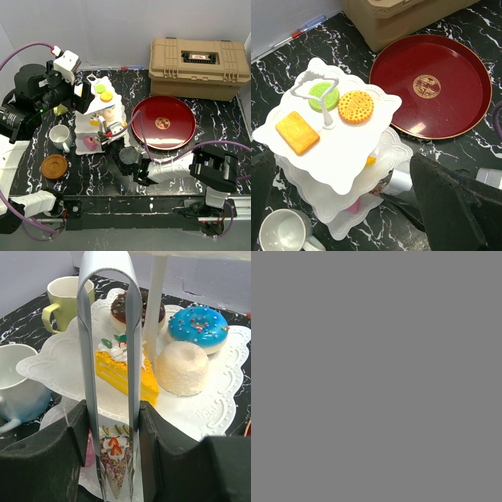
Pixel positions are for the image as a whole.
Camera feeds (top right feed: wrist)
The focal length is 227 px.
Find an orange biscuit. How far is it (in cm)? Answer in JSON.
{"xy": [355, 106], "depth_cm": 29.7}
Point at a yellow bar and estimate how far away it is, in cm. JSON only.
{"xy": [296, 132], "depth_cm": 29.3}
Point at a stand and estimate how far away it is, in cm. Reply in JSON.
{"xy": [352, 141], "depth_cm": 28.9}
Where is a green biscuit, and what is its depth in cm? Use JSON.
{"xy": [323, 96], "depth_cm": 25.1}
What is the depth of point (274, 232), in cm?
45.6
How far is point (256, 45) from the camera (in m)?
0.659
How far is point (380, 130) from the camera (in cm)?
28.6
